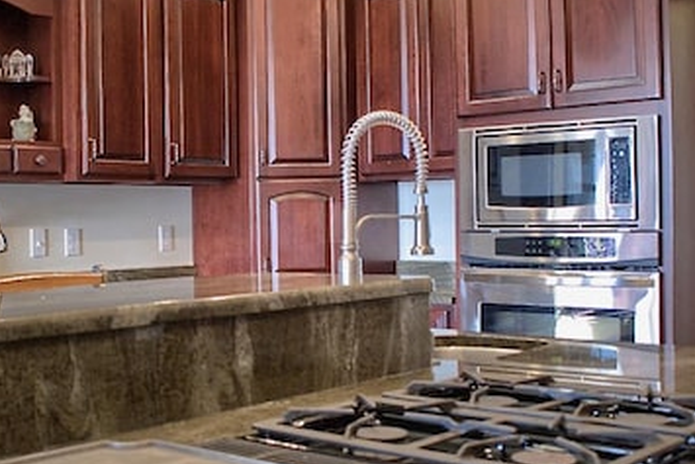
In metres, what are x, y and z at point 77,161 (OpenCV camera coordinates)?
(-1.06, -0.28, 4.12)

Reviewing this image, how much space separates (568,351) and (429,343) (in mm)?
346

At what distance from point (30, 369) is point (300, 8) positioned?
3540mm

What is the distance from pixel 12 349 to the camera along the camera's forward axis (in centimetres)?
131

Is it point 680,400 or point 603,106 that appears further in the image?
point 603,106

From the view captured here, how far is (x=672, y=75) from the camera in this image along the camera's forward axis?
11.8 ft

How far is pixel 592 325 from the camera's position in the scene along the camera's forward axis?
3678mm

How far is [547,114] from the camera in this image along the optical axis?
3.82 m

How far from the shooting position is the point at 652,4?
361cm

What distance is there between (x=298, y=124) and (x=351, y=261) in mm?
2628

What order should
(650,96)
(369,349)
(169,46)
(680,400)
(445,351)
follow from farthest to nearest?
1. (169,46)
2. (650,96)
3. (445,351)
4. (369,349)
5. (680,400)

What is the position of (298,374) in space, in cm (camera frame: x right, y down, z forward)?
(-8, 24, 178)

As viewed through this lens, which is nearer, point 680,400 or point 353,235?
point 680,400

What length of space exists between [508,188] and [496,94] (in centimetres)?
35

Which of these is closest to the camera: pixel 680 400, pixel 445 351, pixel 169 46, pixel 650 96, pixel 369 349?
pixel 680 400

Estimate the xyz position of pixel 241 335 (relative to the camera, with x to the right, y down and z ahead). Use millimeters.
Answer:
(-168, 165, 1672)

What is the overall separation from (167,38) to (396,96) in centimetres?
102

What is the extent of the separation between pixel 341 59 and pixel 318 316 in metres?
3.03

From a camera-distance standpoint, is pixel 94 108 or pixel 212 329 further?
pixel 94 108

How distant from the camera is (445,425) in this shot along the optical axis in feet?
4.46

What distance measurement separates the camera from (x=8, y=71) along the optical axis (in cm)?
410

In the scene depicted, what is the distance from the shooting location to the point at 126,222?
4709 mm

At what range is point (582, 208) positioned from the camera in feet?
12.1
